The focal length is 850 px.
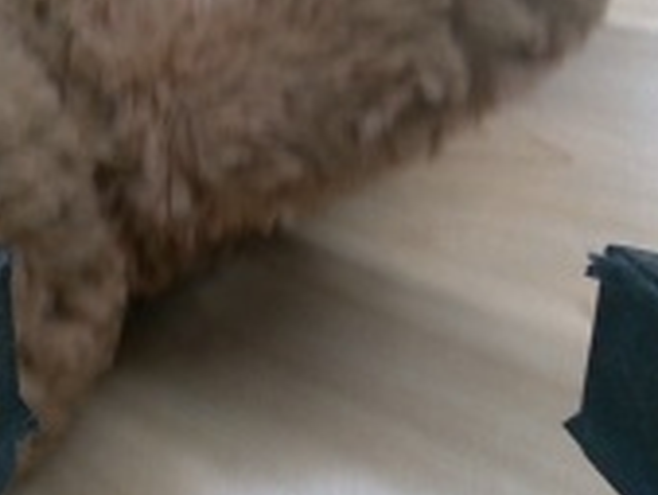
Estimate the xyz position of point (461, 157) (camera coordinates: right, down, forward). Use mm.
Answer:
(38, -26, 255)

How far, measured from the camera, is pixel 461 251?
0.231 meters

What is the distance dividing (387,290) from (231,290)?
0.134 ft

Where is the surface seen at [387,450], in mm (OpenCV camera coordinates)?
(12, 46, 193)

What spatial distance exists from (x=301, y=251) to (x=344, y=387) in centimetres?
4.4

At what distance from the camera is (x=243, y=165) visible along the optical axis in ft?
0.505

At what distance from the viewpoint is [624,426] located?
0.097 meters

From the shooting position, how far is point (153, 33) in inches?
6.04

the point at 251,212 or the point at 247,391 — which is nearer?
the point at 251,212

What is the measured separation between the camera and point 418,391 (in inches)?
8.00

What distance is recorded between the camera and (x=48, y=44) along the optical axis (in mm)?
156

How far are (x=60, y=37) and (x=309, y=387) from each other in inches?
3.92

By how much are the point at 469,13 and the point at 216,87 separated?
46 mm

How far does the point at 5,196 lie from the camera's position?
142 mm

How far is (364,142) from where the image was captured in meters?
0.156

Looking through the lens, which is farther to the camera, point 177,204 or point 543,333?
point 543,333

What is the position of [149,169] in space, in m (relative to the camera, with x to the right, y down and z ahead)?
(-0.034, -0.015, 0.155)

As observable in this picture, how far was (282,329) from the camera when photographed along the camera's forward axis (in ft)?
0.708
